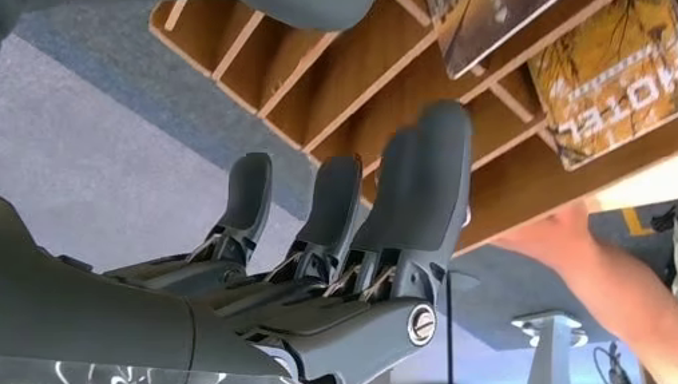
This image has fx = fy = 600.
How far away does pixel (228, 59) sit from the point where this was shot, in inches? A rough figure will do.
It's about 9 inches away.

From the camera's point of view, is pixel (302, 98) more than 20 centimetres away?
Yep.

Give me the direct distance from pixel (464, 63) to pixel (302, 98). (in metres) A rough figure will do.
About 0.10 metres apart.

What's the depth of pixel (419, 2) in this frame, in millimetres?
Roughly 195 millimetres from the viewpoint.

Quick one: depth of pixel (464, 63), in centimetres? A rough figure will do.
Around 18 centimetres.

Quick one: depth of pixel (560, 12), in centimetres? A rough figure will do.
It's about 18 centimetres away.

